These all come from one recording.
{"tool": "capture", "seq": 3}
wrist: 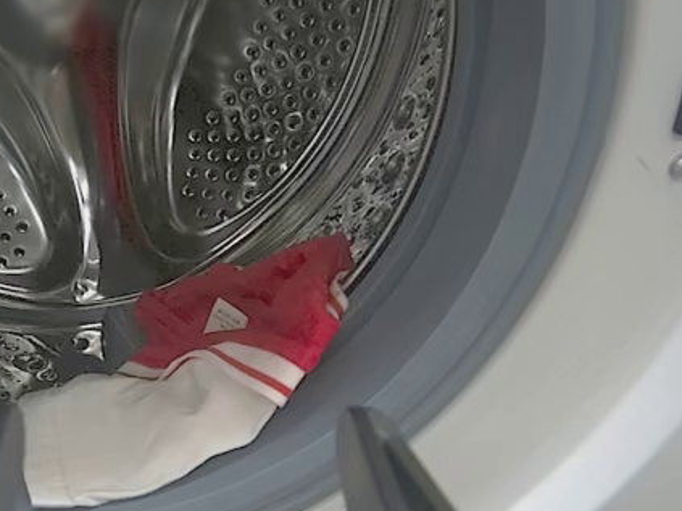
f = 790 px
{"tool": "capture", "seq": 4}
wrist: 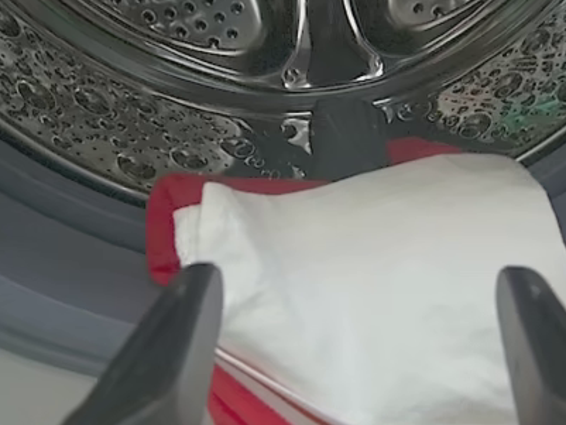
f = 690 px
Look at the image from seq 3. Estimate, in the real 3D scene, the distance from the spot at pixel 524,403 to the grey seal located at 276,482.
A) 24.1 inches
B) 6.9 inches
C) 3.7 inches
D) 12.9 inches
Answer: C) 3.7 inches
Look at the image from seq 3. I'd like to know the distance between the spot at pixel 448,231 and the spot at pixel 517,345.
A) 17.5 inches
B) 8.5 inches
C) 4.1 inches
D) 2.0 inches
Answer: D) 2.0 inches
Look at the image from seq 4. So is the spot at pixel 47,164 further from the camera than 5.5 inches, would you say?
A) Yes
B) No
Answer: A) Yes
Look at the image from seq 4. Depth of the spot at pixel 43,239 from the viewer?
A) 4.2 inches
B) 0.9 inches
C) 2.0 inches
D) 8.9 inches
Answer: D) 8.9 inches
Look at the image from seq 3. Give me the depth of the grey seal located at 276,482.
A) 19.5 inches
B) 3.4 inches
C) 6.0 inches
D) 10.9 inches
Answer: D) 10.9 inches
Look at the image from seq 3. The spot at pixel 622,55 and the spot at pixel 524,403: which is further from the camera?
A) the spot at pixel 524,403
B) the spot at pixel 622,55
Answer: A) the spot at pixel 524,403
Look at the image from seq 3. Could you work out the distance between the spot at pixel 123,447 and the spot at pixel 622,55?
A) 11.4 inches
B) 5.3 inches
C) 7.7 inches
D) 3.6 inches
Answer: C) 7.7 inches
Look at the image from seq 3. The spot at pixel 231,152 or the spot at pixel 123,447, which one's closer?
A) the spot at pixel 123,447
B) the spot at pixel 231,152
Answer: A) the spot at pixel 123,447
